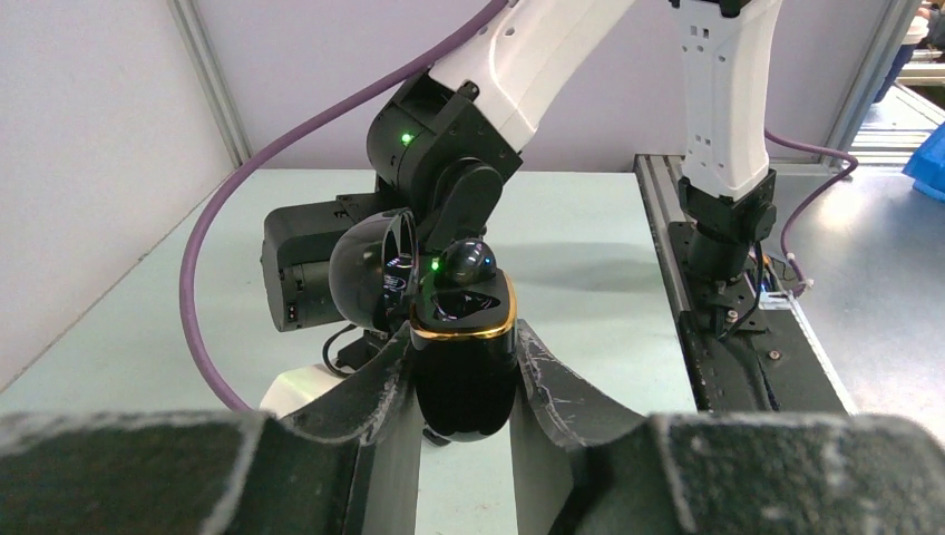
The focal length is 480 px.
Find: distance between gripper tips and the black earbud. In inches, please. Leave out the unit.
2
